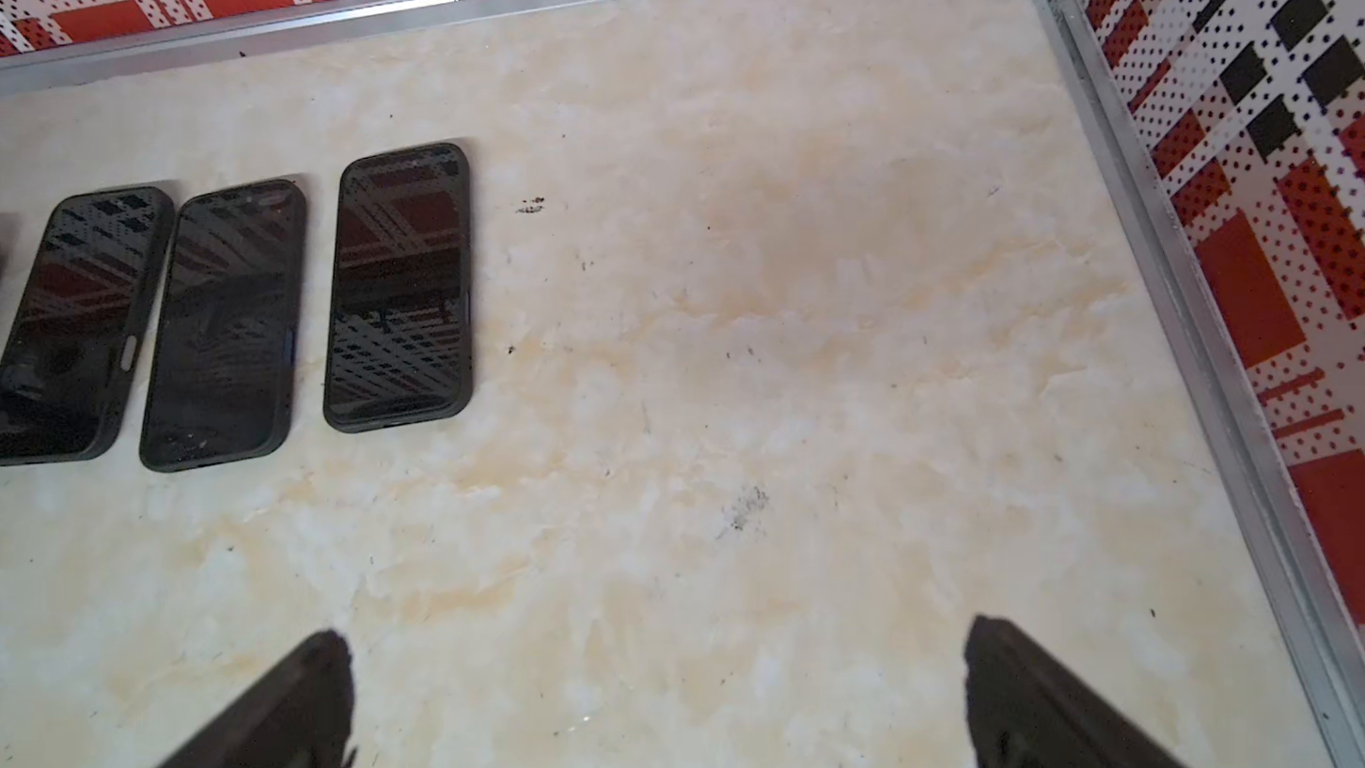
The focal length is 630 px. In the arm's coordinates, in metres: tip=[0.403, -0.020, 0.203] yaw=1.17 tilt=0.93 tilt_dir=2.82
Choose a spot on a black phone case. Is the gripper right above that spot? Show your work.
Black phone case: at (117, 385)
Spot straight below the gripper: (702, 664)
Gap right in the image ~ -0.303 m
Gap up in the image ~ 0.123 m
Image right, in the arm's axes = (cos(yaw), sin(yaw)) = (cos(1.17), sin(1.17)) = (0.390, 0.921)
Image up, in the arm's axes = (-sin(yaw), cos(yaw)) = (-0.921, 0.390)
Move = gap right * image right + gap up * image up = -0.303 * (0.390, 0.921) + 0.123 * (-0.921, 0.390) = (-0.231, -0.231) m
New position = tip + move = (0.403, -0.020) + (-0.231, -0.231) = (0.172, -0.251) m
Length of the move = sqrt((-0.231)**2 + (-0.231)**2) = 0.327 m
Lined up (within 0.02 m)? 0.327 >= 0.02, so no
